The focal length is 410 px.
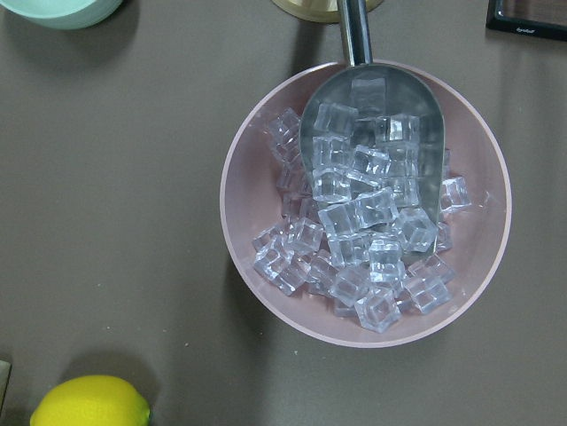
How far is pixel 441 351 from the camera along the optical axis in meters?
0.364

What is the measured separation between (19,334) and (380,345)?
0.325m

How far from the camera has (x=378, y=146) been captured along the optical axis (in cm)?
29.7

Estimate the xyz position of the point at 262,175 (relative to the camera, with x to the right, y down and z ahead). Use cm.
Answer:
(-1.8, -3.0, 34.3)

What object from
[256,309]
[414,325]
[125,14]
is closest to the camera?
[414,325]

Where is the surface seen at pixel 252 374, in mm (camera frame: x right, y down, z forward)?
(-28, 146, 366)

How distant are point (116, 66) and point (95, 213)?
0.475 feet

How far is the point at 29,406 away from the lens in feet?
1.208

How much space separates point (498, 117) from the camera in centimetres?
38.3

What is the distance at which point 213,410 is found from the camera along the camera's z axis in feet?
1.193

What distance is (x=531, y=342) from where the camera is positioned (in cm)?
36.2

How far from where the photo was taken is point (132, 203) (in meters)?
0.385

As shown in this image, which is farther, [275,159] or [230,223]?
[275,159]

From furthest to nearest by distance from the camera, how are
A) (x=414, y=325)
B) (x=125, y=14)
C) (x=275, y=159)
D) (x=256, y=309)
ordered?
(x=125, y=14) → (x=256, y=309) → (x=275, y=159) → (x=414, y=325)

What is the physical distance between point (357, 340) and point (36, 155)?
340 millimetres

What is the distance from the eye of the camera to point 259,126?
307mm

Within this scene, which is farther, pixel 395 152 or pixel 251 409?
pixel 251 409

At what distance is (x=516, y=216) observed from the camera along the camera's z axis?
1.226 ft

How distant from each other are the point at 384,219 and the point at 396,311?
68 mm

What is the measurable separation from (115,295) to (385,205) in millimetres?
256

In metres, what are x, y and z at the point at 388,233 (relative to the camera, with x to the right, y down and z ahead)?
(0.073, 0.016, 0.290)

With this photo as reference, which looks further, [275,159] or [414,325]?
[275,159]

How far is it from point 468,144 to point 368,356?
0.651 feet
